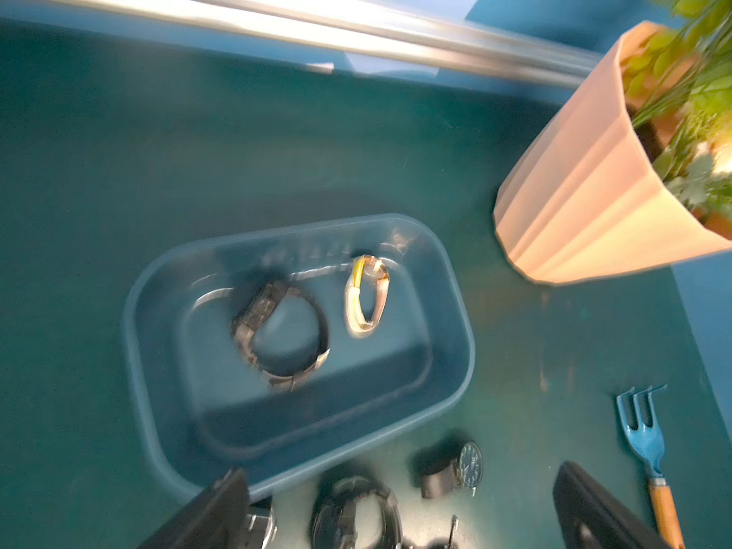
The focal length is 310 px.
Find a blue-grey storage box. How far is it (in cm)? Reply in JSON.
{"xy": [215, 420], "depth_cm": 23.9}
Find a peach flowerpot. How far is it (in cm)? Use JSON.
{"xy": [590, 218], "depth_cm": 27.1}
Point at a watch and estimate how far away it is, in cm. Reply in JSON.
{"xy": [459, 473], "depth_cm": 28.7}
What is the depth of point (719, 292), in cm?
47.9
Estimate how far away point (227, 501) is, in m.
0.080
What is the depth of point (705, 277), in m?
0.489
